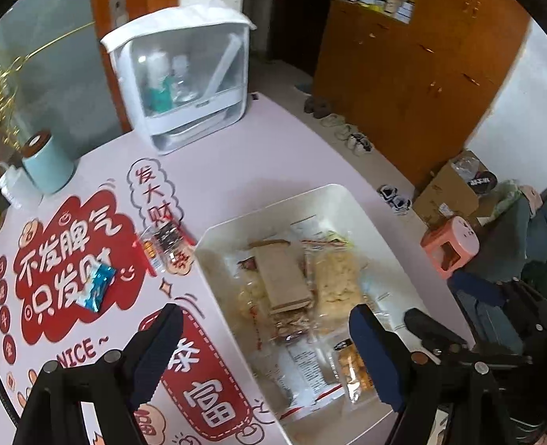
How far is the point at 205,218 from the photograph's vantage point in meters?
0.41

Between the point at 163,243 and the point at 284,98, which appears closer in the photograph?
the point at 163,243

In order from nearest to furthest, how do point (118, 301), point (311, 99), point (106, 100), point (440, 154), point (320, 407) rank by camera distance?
point (320, 407) → point (118, 301) → point (106, 100) → point (440, 154) → point (311, 99)

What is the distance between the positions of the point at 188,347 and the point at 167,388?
2.79 inches

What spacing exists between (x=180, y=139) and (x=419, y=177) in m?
1.68

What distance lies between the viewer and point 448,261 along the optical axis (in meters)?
1.26

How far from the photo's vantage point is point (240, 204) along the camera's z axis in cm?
43.2

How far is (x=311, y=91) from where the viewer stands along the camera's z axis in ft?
6.66

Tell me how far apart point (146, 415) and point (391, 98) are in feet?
6.45

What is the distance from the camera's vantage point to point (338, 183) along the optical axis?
49.3 centimetres

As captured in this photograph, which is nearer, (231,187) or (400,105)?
(231,187)

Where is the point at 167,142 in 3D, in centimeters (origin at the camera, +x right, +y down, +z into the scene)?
(-22.2, -17.5, 46.2)

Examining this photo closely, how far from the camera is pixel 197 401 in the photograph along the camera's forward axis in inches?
9.82

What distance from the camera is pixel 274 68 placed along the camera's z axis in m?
2.47

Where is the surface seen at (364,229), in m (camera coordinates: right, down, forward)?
(0.137, 0.009, 0.349)

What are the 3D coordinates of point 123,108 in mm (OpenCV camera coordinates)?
(-378, -303, 487)

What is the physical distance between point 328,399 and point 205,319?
0.20 m

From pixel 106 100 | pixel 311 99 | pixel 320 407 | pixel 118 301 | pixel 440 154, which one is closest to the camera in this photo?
pixel 320 407

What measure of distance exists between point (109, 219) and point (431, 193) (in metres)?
1.63

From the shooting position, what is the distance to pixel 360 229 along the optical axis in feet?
1.17

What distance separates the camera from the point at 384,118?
1569 mm

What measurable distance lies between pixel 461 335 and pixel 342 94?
193.9 cm
